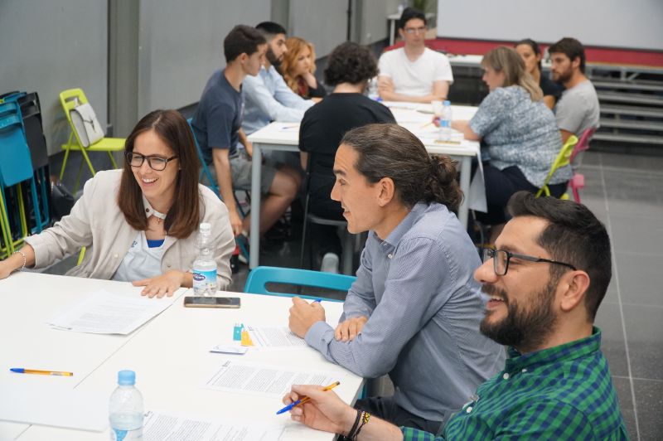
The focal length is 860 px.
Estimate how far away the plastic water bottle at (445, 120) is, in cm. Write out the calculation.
Edges: (447, 100), (444, 141)
Physical span ≈ 27.2 cm
Apparent span = √((447 - 444)² + (141 - 100)²) = 41 px
Depth = focal length × physical span / apparent span = 860 × 27.2 / 41 = 570.5 cm
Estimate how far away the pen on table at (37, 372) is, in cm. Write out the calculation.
Edges: (9, 370), (73, 374)
Physical span ≈ 16.9 cm
Apparent span = √((73 - 9)² + (374 - 370)²) = 64 px
Depth = focal length × physical span / apparent span = 860 × 16.9 / 64 = 227.1 cm
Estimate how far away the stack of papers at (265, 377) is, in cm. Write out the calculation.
Edges: (220, 366), (341, 381)
Physical span ≈ 32.6 cm
Apparent span = √((341 - 220)² + (381 - 366)²) = 122 px
Depth = focal length × physical span / apparent span = 860 × 32.6 / 122 = 229.8 cm
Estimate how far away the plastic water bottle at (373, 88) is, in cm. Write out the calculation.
Edges: (376, 76), (379, 101)
Physical span ≈ 22.7 cm
Apparent span = √((379 - 376)² + (101 - 76)²) = 25 px
Depth = focal length × physical span / apparent span = 860 × 22.7 / 25 = 780.9 cm
